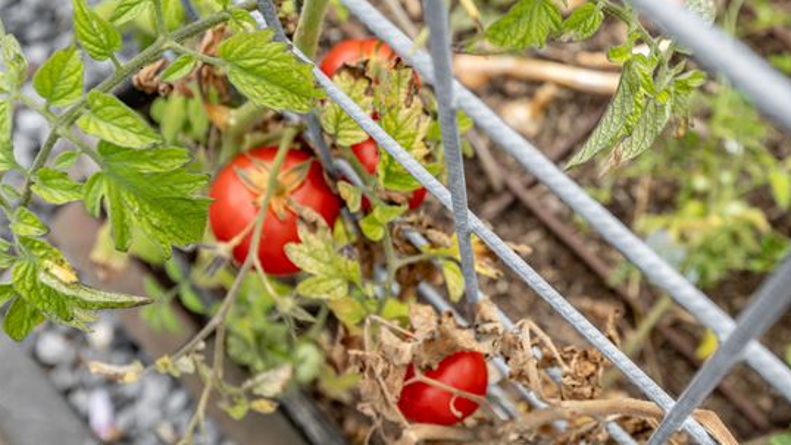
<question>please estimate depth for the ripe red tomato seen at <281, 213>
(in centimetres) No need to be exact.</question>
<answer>Around 76 centimetres.</answer>
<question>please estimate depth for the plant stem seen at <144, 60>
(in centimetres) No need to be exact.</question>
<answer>Around 67 centimetres.</answer>
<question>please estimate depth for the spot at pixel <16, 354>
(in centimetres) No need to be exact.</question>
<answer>Around 95 centimetres.</answer>
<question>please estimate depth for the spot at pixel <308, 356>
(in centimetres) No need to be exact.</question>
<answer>Around 89 centimetres.</answer>
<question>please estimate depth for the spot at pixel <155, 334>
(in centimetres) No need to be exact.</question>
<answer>Around 94 centimetres.</answer>
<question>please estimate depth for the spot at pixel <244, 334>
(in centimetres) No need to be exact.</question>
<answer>Around 87 centimetres.</answer>
